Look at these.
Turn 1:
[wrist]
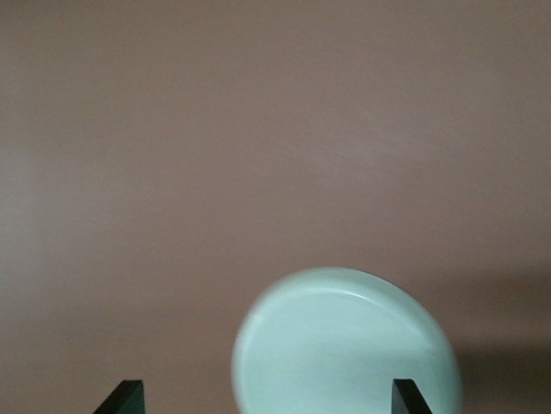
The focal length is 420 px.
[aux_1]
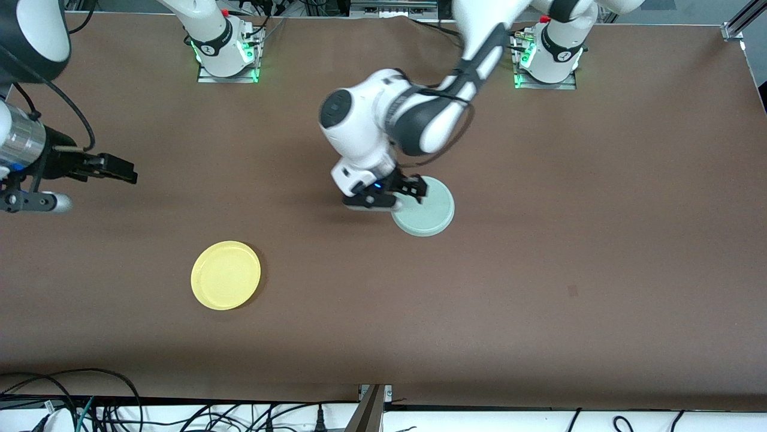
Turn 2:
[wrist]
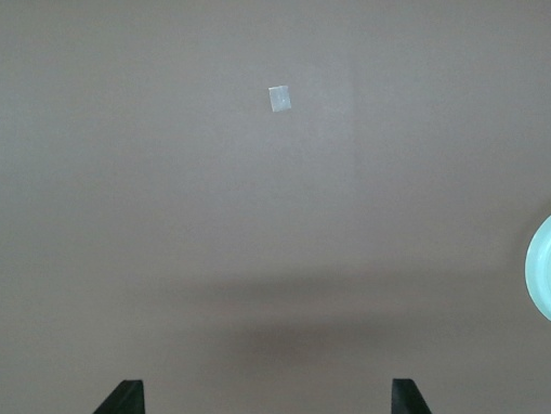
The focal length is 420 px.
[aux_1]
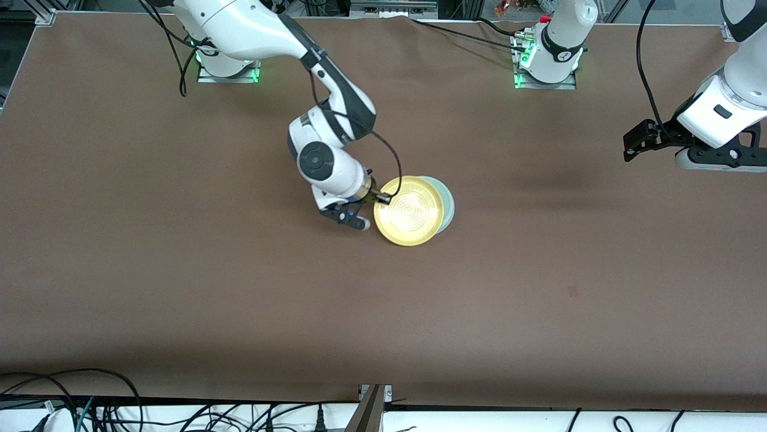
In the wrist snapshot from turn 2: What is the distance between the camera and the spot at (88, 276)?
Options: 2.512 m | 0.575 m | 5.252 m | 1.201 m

0.575 m

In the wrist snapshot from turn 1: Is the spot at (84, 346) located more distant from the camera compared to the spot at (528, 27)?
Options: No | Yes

Yes

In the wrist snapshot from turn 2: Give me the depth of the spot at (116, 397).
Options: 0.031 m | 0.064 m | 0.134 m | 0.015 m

0.134 m

